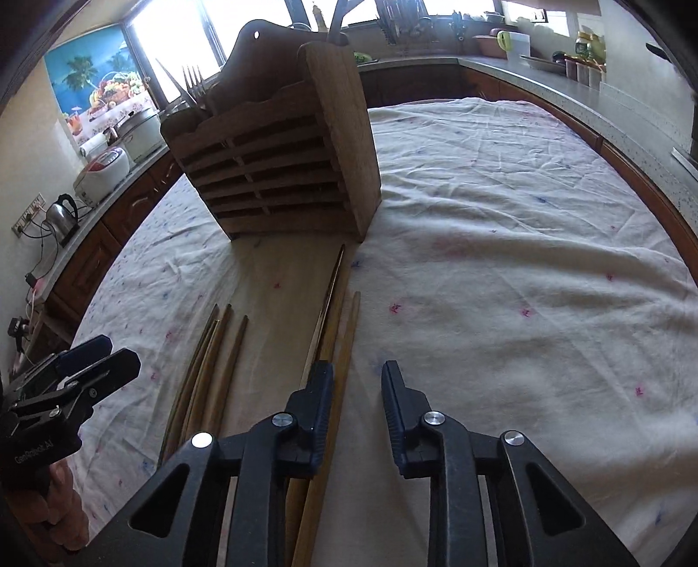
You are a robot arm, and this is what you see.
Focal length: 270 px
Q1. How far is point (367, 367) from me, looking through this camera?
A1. 5.2 in

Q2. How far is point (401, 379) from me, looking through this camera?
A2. 4.0 in

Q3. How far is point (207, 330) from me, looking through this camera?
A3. 6.8 in

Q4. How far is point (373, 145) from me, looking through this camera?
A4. 7.1 in

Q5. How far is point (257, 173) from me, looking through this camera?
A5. 6.4 in

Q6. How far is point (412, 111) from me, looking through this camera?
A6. 13.7 in

